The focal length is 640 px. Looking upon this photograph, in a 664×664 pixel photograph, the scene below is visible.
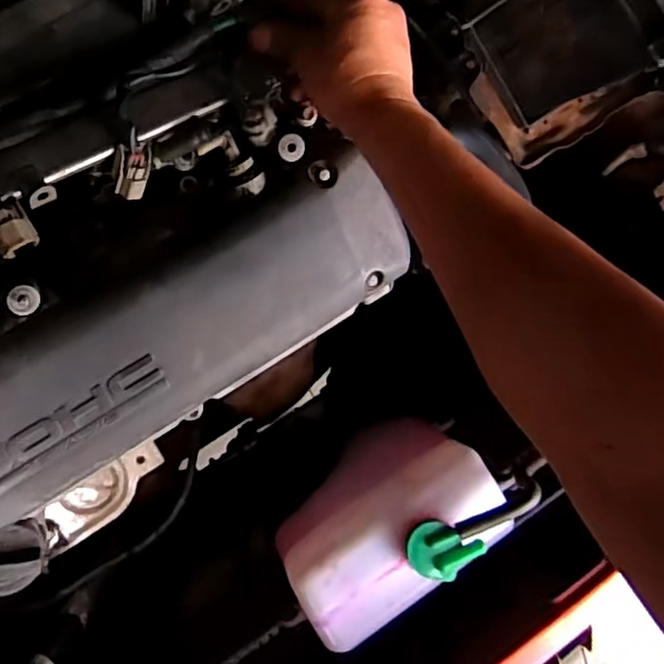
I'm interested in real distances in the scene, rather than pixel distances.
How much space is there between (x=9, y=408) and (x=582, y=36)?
522 millimetres

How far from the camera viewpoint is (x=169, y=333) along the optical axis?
0.427 metres

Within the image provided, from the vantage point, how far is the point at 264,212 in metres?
0.432

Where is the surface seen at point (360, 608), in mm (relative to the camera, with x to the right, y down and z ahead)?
(16, 200, 523)

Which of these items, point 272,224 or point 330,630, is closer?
point 272,224

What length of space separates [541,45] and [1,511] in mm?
571

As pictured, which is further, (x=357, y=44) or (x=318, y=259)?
(x=318, y=259)

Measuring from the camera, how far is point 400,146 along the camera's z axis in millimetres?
363

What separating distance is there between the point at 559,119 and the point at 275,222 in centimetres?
39.2

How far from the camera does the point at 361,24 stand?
0.380 m

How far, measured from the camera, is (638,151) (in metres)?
0.725

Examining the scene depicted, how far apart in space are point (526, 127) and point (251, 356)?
0.391 meters

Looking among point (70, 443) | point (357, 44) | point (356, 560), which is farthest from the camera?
point (356, 560)

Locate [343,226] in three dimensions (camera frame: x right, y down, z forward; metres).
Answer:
(0.006, -0.078, 0.453)

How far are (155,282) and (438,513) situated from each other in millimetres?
283

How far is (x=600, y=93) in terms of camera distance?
2.204ft

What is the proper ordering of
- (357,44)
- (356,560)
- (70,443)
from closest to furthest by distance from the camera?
1. (357,44)
2. (70,443)
3. (356,560)

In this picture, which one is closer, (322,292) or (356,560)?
(322,292)

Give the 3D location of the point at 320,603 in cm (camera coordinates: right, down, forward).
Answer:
(-1.3, 19.6, 51.7)

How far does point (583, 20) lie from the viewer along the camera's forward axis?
1.665 ft

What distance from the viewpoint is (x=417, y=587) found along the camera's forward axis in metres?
0.535

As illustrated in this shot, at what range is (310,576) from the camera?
0.516 metres

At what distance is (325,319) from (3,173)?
0.240 metres
